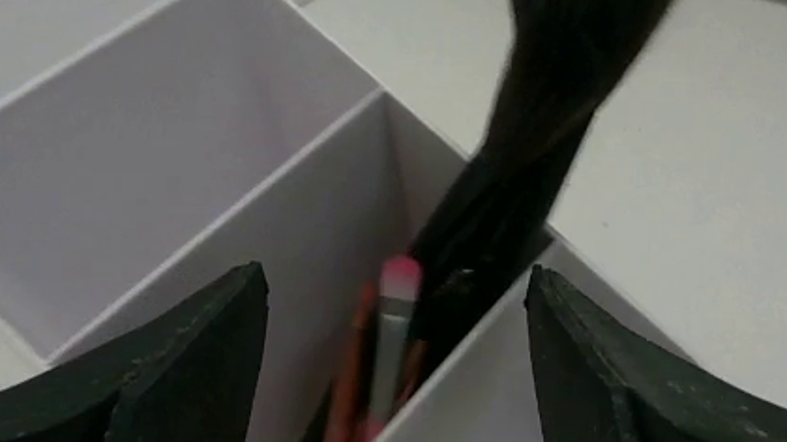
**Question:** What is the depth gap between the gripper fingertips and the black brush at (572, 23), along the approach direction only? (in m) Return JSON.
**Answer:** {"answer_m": 0.042}

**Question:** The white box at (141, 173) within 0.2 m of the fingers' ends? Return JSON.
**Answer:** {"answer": true}

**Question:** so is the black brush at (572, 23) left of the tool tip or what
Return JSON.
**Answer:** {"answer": false}

